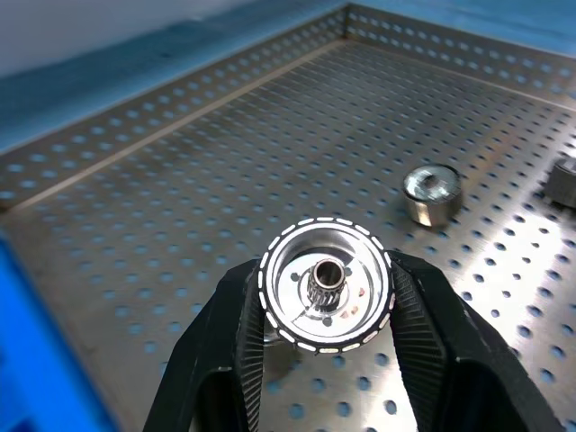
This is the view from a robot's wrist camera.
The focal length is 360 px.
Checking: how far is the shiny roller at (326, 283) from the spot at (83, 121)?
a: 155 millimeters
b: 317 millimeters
b
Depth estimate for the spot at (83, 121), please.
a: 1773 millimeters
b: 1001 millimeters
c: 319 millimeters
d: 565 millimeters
c
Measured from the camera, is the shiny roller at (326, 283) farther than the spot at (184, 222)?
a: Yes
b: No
b
